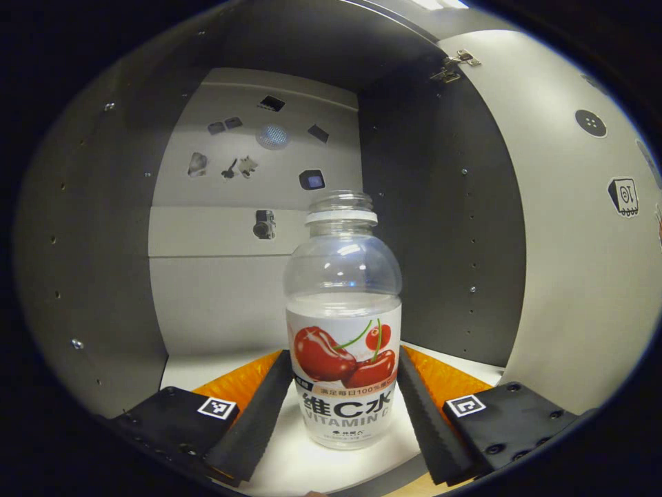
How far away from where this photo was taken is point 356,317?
9.1 centimetres

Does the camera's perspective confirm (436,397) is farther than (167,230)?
No

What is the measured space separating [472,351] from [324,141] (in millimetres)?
477

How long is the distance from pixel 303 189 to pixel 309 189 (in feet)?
0.035

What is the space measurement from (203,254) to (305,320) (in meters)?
0.264

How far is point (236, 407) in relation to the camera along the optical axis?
0.217 feet

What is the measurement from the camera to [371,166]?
0.399m

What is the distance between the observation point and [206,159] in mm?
289

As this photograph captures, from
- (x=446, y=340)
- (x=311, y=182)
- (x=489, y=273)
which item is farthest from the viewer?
(x=311, y=182)

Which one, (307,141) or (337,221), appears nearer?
(337,221)

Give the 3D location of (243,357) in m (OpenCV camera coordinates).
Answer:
(-0.137, 0.187, 0.280)

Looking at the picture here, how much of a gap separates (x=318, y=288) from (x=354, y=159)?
0.399 m

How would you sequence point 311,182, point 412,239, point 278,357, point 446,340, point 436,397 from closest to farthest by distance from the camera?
1. point 436,397
2. point 278,357
3. point 446,340
4. point 412,239
5. point 311,182

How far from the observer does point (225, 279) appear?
30.4 centimetres

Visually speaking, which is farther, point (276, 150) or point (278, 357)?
point (276, 150)

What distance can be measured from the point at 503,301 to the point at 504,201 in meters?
0.129

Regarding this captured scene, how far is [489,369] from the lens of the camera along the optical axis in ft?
0.585

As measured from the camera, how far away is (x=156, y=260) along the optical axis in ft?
0.806

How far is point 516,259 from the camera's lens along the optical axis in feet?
0.568

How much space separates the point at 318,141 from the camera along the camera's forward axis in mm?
388

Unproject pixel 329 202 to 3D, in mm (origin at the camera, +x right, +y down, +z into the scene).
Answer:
(-1, -27, 113)

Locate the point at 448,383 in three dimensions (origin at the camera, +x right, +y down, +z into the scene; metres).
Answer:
(0.062, 0.081, 0.084)

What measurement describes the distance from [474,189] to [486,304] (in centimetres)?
15.9
